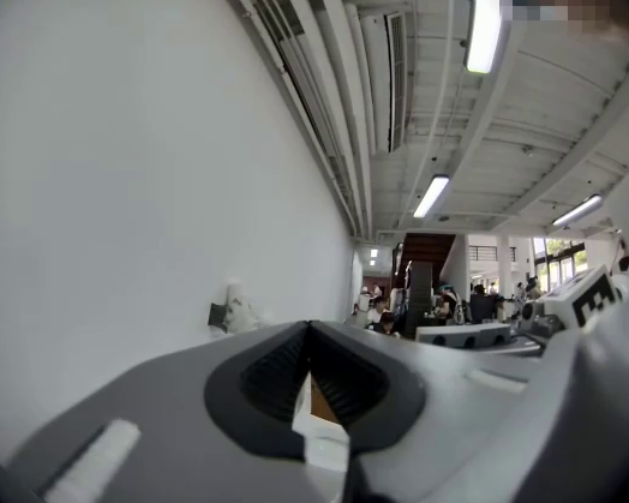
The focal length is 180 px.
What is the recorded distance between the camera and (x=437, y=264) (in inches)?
163.60

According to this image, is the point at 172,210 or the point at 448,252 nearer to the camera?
the point at 172,210

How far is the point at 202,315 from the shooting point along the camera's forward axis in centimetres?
62.7

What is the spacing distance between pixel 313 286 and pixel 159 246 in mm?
1574

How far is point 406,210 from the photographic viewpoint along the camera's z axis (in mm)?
2942

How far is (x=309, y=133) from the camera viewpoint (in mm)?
1333

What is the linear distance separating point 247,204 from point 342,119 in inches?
39.96

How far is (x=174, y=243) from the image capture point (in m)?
0.501

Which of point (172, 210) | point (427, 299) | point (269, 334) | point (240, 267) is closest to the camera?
point (269, 334)

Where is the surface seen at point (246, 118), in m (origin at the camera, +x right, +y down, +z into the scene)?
(-0.331, -0.659, 0.723)

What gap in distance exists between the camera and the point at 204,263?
0.630 meters

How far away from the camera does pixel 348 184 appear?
7.470 ft

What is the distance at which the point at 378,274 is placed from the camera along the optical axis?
15.562 feet

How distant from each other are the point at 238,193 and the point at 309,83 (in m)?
0.989

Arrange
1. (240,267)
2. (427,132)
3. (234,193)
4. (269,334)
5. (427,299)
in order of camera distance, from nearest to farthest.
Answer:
(269,334) → (234,193) → (240,267) → (427,132) → (427,299)

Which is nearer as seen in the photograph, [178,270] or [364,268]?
[178,270]

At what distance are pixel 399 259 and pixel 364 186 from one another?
2.963 m

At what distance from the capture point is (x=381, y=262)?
4549 mm

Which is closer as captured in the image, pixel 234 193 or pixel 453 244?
pixel 234 193

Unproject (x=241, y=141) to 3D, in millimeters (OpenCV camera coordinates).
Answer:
(-341, -523, 727)

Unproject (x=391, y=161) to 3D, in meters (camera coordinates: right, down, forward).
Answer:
(0.992, -1.118, 2.041)

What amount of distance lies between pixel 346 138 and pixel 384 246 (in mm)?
3199

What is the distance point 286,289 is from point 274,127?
1115 mm
